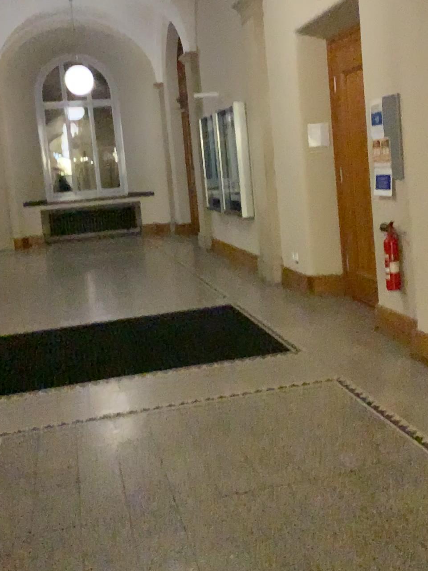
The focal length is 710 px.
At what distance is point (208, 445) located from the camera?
3.70m

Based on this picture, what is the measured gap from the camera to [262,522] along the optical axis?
2.88 meters

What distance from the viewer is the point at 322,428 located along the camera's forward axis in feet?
12.4

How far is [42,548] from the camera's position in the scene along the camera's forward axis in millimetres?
2858

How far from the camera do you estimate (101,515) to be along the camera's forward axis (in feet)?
10.1

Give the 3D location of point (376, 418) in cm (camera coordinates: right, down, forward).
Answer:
(86, 71, 384)

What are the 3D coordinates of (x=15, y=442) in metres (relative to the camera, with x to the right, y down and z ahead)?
(-1.07, 0.84, 3.95)

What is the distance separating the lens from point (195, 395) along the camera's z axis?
14.8 feet

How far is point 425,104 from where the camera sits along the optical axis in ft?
14.2

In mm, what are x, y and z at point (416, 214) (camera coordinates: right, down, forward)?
(1329, -461, 4620)

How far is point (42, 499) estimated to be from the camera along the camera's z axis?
3.27m

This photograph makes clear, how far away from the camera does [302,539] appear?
108 inches
